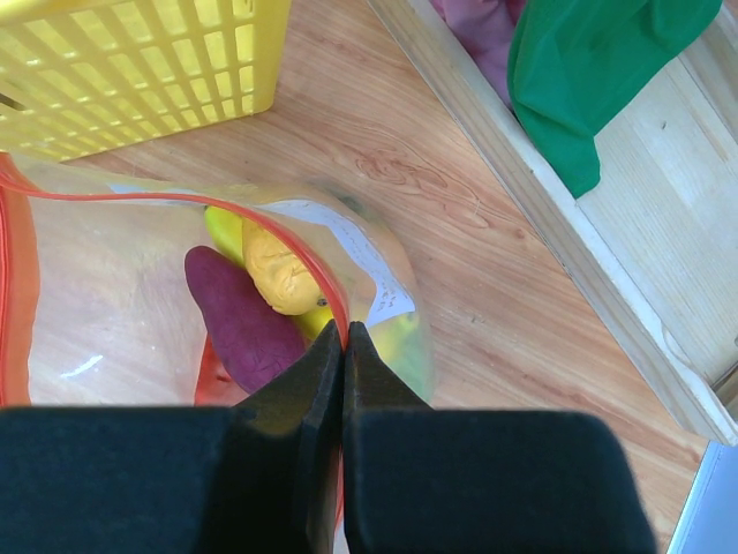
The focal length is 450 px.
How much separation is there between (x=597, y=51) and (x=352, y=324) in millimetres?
400

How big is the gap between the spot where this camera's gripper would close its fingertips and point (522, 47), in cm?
19.1

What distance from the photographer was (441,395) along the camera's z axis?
1.284 ft

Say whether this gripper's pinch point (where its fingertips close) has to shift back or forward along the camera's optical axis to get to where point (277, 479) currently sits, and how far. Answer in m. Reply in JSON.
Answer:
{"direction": "back", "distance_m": 0.099}

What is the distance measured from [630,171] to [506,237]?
0.453 ft

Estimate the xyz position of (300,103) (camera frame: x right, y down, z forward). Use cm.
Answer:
(-5.5, -14.5, 37.9)

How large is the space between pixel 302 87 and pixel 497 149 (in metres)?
0.172

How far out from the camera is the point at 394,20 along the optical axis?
37.2 centimetres

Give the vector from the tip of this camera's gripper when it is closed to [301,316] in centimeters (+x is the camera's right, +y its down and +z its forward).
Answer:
(-3.2, 0.6, 12.0)

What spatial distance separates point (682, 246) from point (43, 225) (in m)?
0.561

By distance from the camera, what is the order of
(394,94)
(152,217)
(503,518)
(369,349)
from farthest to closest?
(394,94)
(152,217)
(369,349)
(503,518)

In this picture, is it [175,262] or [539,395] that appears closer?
[175,262]

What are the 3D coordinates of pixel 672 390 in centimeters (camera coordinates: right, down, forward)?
(27.2, 10.3, 39.2)

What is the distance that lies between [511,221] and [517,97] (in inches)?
5.68

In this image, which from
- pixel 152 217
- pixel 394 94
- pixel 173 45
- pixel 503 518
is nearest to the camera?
pixel 503 518

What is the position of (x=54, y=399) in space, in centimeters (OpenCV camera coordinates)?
(-24.2, 9.8, 34.5)

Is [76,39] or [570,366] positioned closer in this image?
[76,39]

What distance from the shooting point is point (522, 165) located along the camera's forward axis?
357mm

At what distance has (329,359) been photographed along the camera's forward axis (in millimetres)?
106

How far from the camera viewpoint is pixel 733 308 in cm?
43.1

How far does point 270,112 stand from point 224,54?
0.128 metres

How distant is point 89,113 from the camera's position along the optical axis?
26.9 centimetres

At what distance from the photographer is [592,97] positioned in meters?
0.405

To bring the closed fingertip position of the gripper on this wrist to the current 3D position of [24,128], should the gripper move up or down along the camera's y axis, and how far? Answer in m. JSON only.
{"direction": "up", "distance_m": 0.105}

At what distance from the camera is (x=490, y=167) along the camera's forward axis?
40.0 cm

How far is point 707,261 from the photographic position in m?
0.428
